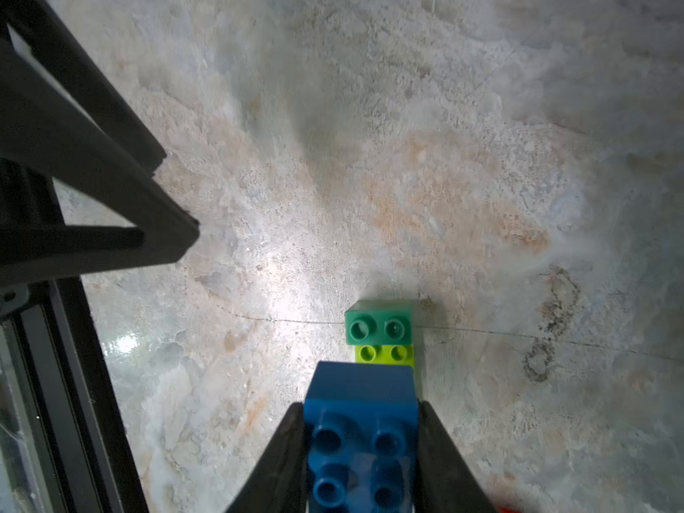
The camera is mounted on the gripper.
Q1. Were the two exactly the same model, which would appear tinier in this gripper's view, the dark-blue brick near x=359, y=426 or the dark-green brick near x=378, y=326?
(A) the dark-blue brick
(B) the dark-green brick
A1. B

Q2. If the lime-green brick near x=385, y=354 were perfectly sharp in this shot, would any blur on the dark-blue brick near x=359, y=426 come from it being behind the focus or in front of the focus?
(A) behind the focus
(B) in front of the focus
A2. B

